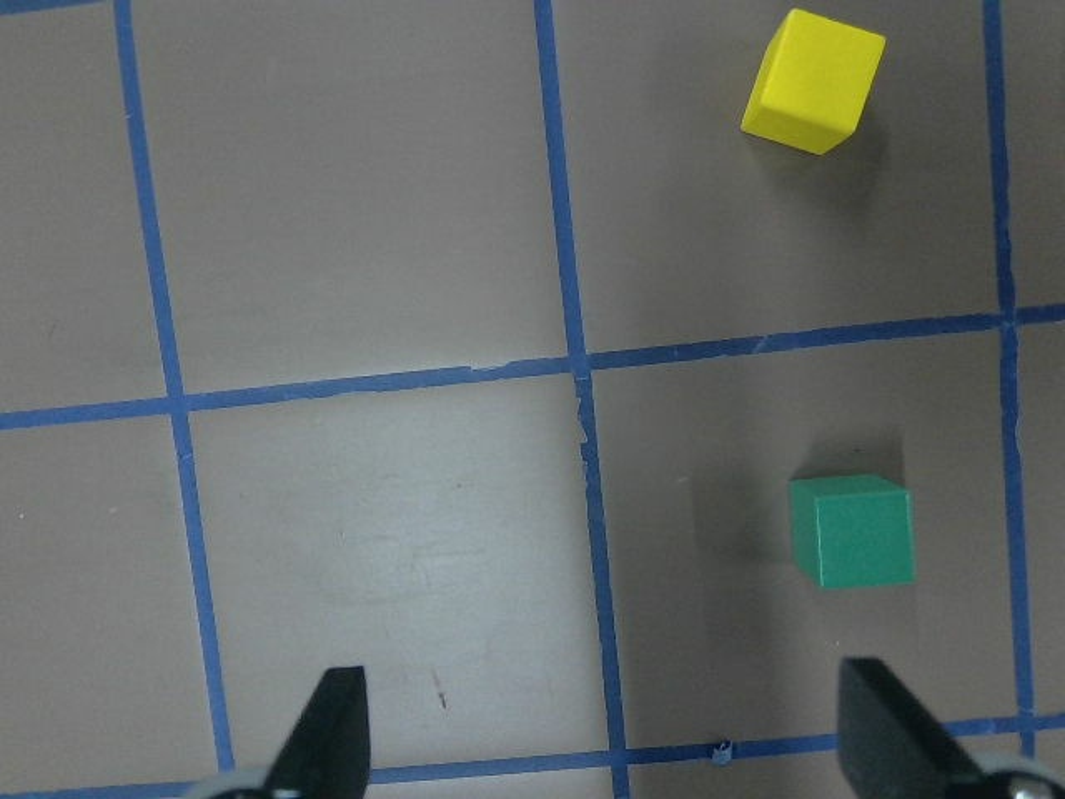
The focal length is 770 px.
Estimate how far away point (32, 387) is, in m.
0.46
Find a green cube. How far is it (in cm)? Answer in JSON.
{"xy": [852, 530], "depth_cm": 40.0}
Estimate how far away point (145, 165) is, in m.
0.45
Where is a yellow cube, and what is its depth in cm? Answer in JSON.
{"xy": [814, 80], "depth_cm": 38.2}
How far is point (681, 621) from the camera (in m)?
0.46
